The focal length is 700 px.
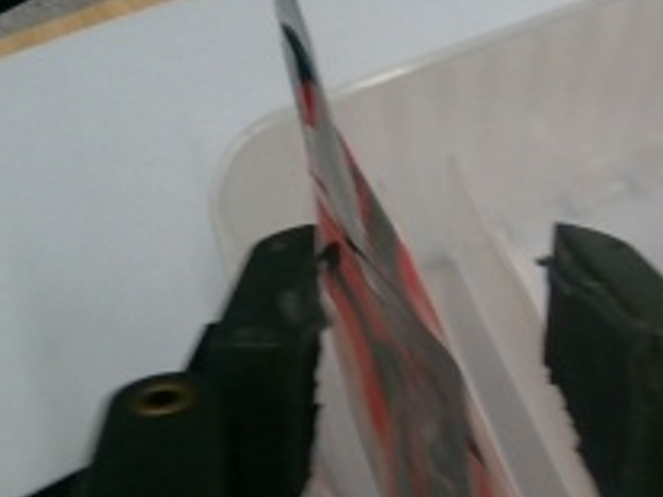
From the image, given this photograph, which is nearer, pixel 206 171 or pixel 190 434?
pixel 190 434

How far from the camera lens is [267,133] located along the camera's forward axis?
0.579 ft

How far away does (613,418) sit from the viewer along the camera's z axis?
77 mm

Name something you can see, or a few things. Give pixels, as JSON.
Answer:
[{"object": "red snack packet", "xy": [379, 325]}, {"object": "clear plastic bin", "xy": [661, 65]}]

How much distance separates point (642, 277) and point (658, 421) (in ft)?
0.066

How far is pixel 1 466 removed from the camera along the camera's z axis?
0.796 feet

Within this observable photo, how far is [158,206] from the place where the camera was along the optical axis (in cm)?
28.3

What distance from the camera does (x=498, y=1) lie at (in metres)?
0.312

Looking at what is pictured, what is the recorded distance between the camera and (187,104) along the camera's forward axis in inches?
12.10

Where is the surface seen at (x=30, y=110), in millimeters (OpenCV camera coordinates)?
(-134, -62, 320)

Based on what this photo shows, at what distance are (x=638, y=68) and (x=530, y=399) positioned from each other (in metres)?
0.109

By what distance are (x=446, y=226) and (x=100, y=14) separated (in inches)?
8.73

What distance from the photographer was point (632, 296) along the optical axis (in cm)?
7.9

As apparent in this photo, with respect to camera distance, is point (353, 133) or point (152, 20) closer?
point (353, 133)

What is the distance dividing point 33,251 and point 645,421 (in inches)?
10.24

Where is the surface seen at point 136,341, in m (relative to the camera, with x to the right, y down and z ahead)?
(-0.070, 0.033, 0.256)

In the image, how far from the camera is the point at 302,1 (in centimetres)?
32.8

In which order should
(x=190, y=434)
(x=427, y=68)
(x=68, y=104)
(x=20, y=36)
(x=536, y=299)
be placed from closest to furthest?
1. (x=190, y=434)
2. (x=427, y=68)
3. (x=536, y=299)
4. (x=68, y=104)
5. (x=20, y=36)
